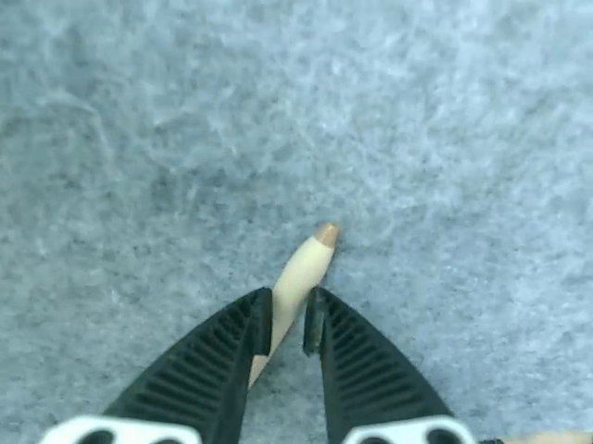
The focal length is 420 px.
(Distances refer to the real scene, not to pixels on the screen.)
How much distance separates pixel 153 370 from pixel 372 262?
0.06 metres

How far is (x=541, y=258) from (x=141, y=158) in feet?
0.38

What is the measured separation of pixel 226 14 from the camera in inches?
3.71

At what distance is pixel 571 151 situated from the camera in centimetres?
10.8

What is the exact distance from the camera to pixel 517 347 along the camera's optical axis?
13.5 cm

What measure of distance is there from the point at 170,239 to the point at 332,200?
0.05m

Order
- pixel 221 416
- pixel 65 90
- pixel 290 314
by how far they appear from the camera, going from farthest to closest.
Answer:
pixel 290 314, pixel 65 90, pixel 221 416

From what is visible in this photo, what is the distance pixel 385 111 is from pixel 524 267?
2.48 inches

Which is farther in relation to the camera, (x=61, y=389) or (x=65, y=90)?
(x=61, y=389)

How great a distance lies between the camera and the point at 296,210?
115 millimetres

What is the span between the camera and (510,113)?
10.4cm

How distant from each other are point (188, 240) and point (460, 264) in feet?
0.26

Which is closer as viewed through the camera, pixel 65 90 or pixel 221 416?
pixel 221 416

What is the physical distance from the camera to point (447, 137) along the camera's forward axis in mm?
106

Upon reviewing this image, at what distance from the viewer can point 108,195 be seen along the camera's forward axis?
0.11 meters

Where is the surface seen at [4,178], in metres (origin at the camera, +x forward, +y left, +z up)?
(0.111, 0.080, 0.012)

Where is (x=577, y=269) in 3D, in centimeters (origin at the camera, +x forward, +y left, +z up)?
(12.3, -7.9, -1.4)

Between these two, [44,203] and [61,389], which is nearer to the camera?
[44,203]

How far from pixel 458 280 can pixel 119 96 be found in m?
0.10

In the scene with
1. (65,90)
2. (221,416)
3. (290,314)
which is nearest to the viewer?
(221,416)

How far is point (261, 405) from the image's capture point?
0.15 metres

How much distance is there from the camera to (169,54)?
0.10 m

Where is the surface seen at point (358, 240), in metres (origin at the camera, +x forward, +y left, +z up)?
(0.119, -0.015, -0.005)
